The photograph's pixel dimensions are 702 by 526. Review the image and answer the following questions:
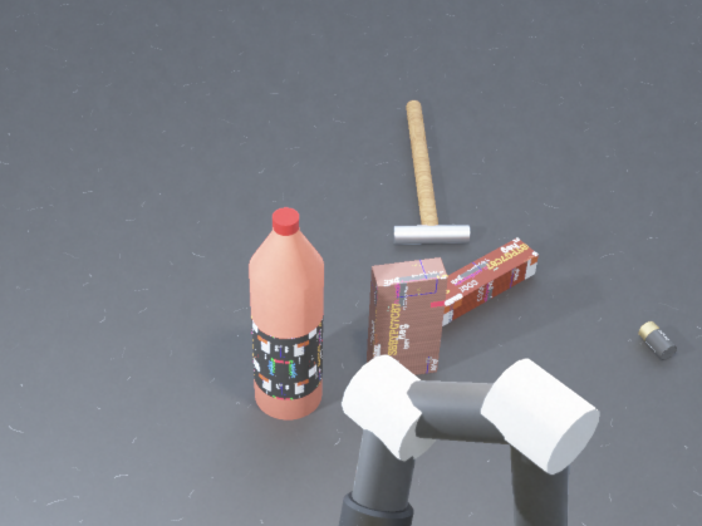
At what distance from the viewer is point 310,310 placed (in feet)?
4.667

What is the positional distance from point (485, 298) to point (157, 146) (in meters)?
0.604

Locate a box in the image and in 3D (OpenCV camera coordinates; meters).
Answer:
(487, 278), at (0.191, 0.021, 1.687)

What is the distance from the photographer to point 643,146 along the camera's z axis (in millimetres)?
1972

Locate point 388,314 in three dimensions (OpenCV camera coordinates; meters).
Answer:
(0.047, 0.065, 1.513)

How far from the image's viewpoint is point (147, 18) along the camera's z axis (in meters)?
2.207

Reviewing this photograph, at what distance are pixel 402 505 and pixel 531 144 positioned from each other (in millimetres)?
1195

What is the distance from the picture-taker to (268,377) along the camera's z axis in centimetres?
149.9

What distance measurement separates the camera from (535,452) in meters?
0.773

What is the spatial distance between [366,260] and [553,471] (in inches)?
39.11

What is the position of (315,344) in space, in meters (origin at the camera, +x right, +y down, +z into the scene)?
(-0.043, 0.100, 1.474)

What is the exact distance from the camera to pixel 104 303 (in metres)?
1.687

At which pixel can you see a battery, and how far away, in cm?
[657,340], 163.3 cm

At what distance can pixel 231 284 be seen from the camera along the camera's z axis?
67.74 inches

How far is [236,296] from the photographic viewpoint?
1.703 meters

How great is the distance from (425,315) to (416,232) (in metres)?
0.268

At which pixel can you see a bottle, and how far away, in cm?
(286, 320), 141.8 cm
